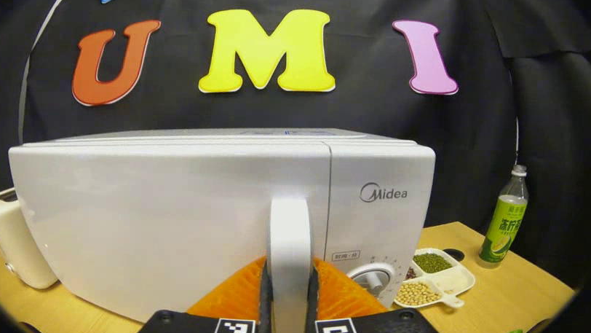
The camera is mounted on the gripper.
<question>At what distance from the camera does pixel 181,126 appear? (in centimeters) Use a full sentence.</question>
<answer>From the viewpoint of this photo, pixel 181,126 is 50.4 cm away.</answer>
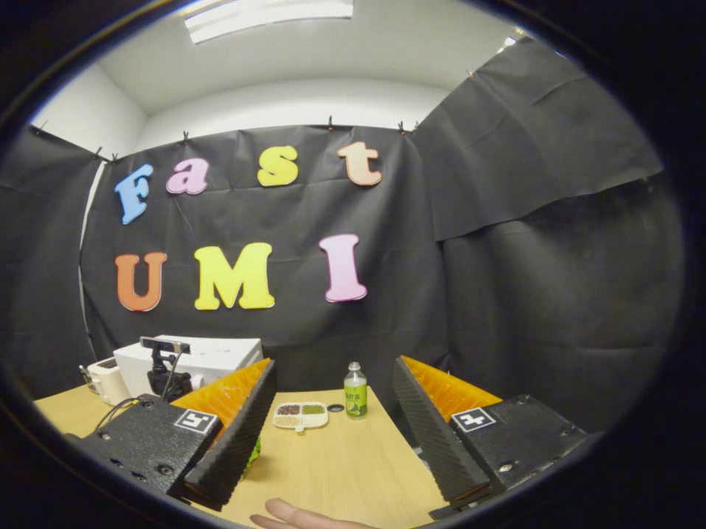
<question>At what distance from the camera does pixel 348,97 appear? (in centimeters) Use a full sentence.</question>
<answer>From the viewpoint of this photo, pixel 348,97 is 128.1 cm away.</answer>
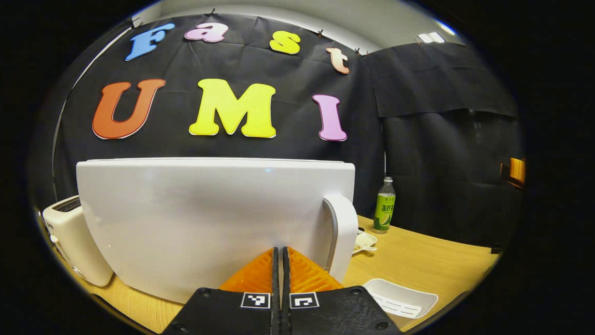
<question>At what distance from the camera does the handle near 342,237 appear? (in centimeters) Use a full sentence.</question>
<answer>From the viewpoint of this photo, the handle near 342,237 is 13.2 cm away.</answer>
